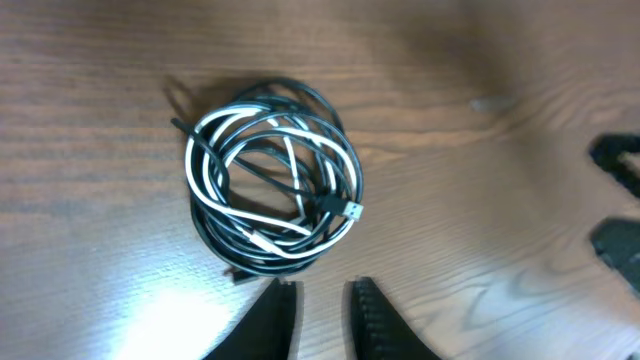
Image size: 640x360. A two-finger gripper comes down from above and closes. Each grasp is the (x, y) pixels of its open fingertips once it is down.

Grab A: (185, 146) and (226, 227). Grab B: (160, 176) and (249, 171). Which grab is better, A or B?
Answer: B

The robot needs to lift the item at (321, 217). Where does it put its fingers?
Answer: [[251, 283], [271, 200]]

